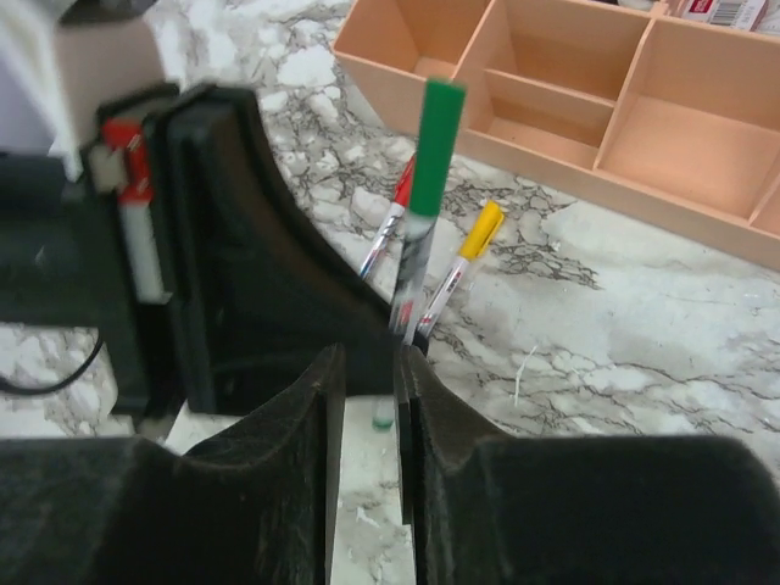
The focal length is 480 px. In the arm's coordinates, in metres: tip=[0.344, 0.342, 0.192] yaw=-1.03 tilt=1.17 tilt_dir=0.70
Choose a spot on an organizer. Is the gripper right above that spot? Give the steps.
Organizer: at (638, 112)
Spot straight below the gripper: (391, 360)
Gap right in the picture ~ 0.111 m
Gap up in the picture ~ 0.150 m
Picture right, in the arm's axes = (cos(yaw), sin(yaw)) = (cos(-1.03), sin(-1.03)) = (0.515, -0.857)
Picture up, in the arm's axes = (-sin(yaw), cos(yaw)) = (0.857, 0.515)
Move = gap right * picture right + gap up * picture up = 0.111 * (0.515, -0.857) + 0.150 * (0.857, 0.515) = (0.186, -0.018) m
Target = tip + move = (0.344, 0.342) + (0.186, -0.018) = (0.530, 0.324) m
Length of the move = sqrt(0.186**2 + (-0.018)**2) = 0.187 m
Lined up (within 0.02 m)? 0.187 >= 0.02, so no
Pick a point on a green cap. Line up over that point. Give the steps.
Green cap: at (443, 102)
Spot straight below the gripper: (391, 360)
Gap right in the picture ~ 0.033 m
Gap up in the picture ~ 0.063 m
Picture right, in the arm's axes = (cos(yaw), sin(yaw)) = (cos(-1.03), sin(-1.03)) = (0.515, -0.857)
Picture up, in the arm's axes = (-sin(yaw), cos(yaw)) = (0.857, 0.515)
Move = gap right * picture right + gap up * picture up = 0.033 * (0.515, -0.857) + 0.063 * (0.857, 0.515) = (0.071, 0.004) m
Target = tip + move = (0.344, 0.342) + (0.071, 0.004) = (0.415, 0.346) m
Length of the move = sqrt(0.071**2 + 0.004**2) = 0.071 m
Lined up before moving (within 0.02 m)? 0.071 >= 0.02, so no
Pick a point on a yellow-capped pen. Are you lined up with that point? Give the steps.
Yellow-capped pen: at (489, 222)
Spot straight below the gripper: (391, 360)
Gap right in the picture ~ 0.019 m
Gap up in the picture ~ 0.104 m
Picture right, in the arm's axes = (cos(yaw), sin(yaw)) = (cos(-1.03), sin(-1.03)) = (0.515, -0.857)
Picture up, in the arm's axes = (-sin(yaw), cos(yaw)) = (0.857, 0.515)
Move = gap right * picture right + gap up * picture up = 0.019 * (0.515, -0.857) + 0.104 * (0.857, 0.515) = (0.099, 0.037) m
Target = tip + move = (0.344, 0.342) + (0.099, 0.037) = (0.443, 0.379) m
Length of the move = sqrt(0.099**2 + 0.037**2) = 0.106 m
Lined up (within 0.02 m)? 0.106 >= 0.02, so no
